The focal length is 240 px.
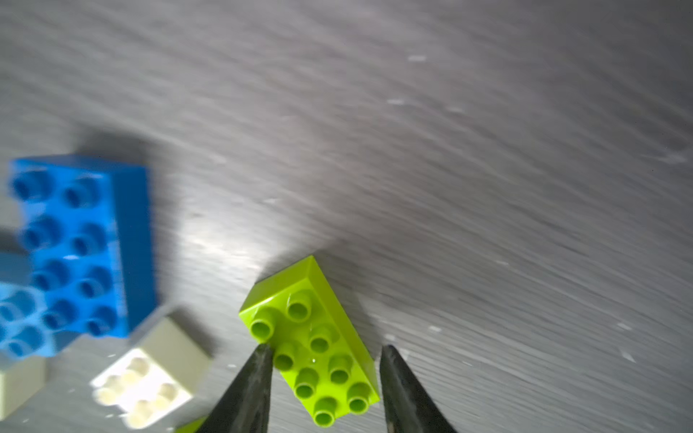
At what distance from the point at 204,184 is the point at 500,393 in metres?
0.17

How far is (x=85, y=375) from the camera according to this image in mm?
129

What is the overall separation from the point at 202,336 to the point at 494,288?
139 millimetres

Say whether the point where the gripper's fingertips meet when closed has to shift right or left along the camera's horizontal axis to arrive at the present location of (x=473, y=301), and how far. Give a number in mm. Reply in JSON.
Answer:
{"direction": "right", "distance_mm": 55}

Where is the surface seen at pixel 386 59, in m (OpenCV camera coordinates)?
(0.017, -0.051, 0.084)

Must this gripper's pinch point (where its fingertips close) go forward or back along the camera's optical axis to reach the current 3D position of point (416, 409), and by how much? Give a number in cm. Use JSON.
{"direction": "back", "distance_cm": 3.1}

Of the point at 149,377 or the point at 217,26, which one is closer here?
the point at 217,26

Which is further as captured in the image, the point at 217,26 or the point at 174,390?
the point at 174,390

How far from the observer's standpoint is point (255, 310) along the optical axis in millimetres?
90

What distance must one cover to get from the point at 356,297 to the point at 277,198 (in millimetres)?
54

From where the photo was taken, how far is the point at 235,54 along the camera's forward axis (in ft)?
0.28

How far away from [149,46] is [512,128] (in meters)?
0.13

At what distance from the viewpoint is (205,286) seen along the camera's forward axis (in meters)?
0.11

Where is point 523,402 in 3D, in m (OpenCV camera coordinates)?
(0.095, 0.089, 0.124)

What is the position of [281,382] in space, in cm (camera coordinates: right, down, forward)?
(-3.0, 8.0, 12.6)

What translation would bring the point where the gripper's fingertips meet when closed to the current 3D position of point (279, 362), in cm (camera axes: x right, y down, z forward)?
(-2.8, 0.1, -0.2)

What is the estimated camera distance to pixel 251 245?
0.10m

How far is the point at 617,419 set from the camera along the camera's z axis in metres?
0.13

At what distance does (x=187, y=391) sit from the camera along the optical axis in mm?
106

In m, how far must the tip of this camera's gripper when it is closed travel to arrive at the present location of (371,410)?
0.06

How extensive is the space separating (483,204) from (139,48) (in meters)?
0.14

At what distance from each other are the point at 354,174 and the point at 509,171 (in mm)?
59

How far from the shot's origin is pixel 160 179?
0.10 meters

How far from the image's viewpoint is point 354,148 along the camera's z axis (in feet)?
0.30
